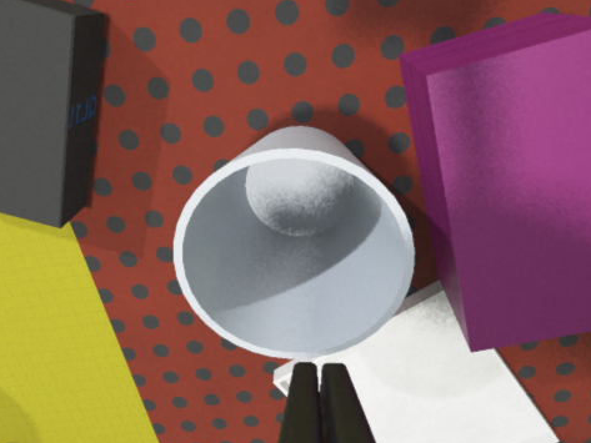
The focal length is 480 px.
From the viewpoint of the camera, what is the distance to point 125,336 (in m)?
0.282

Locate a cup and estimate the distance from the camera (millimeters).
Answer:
(294, 247), 237 millimeters

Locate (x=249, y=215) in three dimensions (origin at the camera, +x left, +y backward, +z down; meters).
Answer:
(0.022, -0.235, -0.003)

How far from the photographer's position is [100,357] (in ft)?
0.953

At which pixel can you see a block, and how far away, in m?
[525,174], 0.169 m

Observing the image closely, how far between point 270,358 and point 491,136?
182 mm

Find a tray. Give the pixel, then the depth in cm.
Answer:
[436, 398], 28.9 cm

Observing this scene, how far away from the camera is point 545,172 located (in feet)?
0.553

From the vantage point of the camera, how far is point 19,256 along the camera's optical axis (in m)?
0.262

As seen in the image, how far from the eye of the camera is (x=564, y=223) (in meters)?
0.176

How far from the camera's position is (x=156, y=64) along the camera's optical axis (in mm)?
217

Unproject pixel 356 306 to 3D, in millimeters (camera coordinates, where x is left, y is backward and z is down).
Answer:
(-24, -190, 34)

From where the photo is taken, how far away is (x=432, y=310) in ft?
0.860

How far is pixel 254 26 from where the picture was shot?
8.21 inches
